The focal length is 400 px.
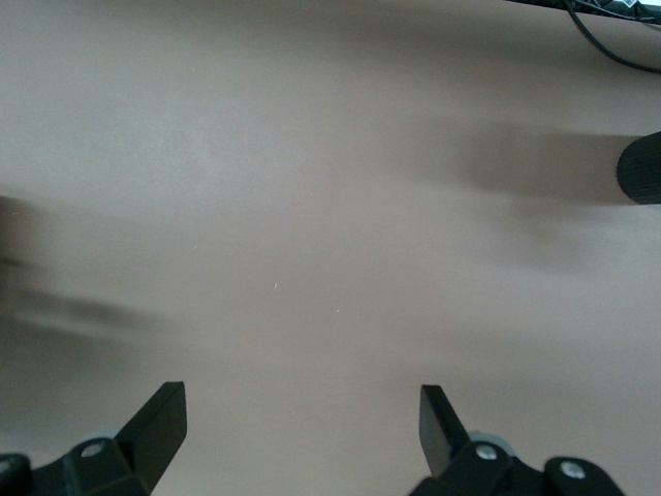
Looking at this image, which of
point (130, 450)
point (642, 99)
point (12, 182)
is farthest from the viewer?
point (12, 182)

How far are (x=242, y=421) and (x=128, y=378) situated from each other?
18.5 centimetres

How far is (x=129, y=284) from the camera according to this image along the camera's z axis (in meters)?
0.593

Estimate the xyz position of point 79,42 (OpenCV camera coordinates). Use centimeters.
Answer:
(-36.8, -29.9, 57.3)

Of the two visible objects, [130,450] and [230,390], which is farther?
[230,390]

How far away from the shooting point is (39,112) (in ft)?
1.911

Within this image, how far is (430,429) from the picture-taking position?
0.132 m

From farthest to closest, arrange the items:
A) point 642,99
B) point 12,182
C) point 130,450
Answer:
1. point 12,182
2. point 642,99
3. point 130,450

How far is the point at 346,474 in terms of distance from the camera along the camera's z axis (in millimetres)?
597

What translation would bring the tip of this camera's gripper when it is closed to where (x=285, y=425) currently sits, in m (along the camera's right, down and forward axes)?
(-0.061, 0.203, 0.433)

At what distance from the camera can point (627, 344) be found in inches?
22.33

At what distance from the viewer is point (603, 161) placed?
55.2cm

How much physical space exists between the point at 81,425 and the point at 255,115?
0.542 metres

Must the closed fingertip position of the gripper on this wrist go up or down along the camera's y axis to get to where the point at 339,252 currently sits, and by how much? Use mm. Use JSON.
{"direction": "up", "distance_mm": 55}

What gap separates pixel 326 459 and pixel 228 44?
0.622 metres

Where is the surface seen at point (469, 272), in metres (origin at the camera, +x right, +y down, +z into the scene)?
(0.194, 0.032, 0.570)

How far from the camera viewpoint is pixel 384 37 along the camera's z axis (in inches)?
21.82

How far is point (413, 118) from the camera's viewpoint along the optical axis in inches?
22.04

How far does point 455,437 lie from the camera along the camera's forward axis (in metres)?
0.114

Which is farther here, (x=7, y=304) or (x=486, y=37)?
(x=7, y=304)

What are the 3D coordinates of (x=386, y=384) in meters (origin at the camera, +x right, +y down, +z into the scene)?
(0.079, 0.199, 0.586)

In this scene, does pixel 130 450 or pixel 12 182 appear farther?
pixel 12 182

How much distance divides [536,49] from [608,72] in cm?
10.4

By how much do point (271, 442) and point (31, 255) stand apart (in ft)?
1.505

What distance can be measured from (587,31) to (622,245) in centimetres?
29.8

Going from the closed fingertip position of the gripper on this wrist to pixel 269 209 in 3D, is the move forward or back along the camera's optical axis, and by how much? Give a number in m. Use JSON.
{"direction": "forward", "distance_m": 0.413}

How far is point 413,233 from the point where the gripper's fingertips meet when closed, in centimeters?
43.3
